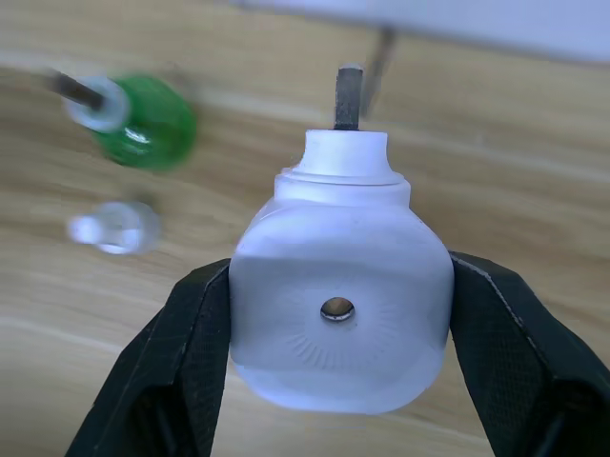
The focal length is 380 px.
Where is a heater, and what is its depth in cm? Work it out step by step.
Location: (342, 312)
Edge pixels: (333, 412), (352, 65)
Size in the image = √((352 - 333)² + (412 - 65)²) = 348 px
Real size ≈ 9.0 cm
Distance = focal length × real size / size in the image = 380 × 9.0 / 348 = 9.8 cm
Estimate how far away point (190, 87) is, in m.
0.200
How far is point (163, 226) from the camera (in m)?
0.203
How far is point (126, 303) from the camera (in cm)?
20.7
